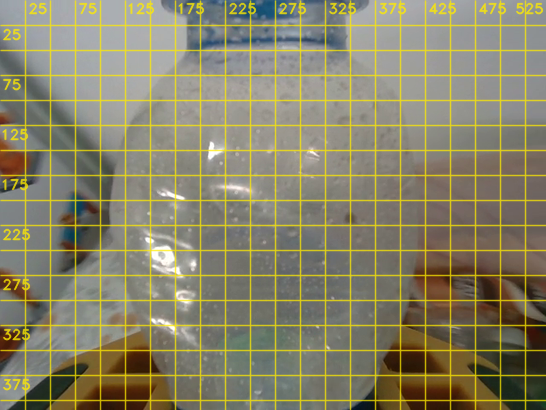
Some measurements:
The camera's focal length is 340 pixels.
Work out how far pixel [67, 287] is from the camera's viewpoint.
75.7 cm.
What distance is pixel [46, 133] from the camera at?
74.9 cm.
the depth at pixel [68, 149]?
79.8 cm.
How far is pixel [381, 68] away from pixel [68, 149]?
73.5 cm.
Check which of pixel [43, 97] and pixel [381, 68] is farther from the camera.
Pixel [43, 97].
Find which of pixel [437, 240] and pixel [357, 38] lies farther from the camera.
Pixel [357, 38].
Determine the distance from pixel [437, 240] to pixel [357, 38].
24.5 cm.
